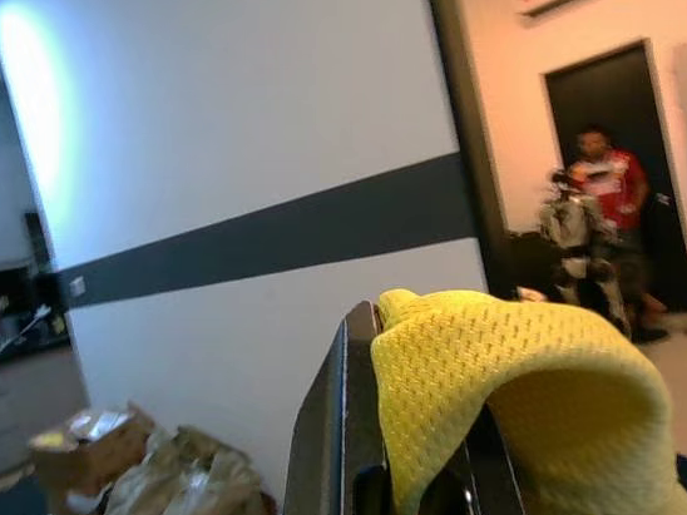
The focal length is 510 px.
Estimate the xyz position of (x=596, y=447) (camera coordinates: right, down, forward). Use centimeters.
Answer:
(3.5, 2.6, 7.1)

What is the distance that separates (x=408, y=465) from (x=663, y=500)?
41 millimetres

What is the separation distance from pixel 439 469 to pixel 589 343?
0.024 meters

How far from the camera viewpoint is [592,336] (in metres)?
0.064

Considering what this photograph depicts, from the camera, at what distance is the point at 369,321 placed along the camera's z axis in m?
0.086

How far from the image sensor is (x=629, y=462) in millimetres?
71

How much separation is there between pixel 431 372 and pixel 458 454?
0.011 meters

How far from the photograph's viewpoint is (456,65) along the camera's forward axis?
91.1cm

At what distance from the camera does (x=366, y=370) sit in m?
0.075

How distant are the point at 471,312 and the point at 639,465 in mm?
33

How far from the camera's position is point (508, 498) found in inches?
2.38

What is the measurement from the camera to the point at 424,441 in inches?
2.41

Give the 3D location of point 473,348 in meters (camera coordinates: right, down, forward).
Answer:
(0.016, 0.011, 0.064)

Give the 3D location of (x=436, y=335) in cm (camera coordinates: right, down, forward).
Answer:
(1.2, 1.0, 6.7)

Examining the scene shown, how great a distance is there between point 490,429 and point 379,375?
0.052 feet

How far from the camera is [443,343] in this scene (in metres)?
0.066

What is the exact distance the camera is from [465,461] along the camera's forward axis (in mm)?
64
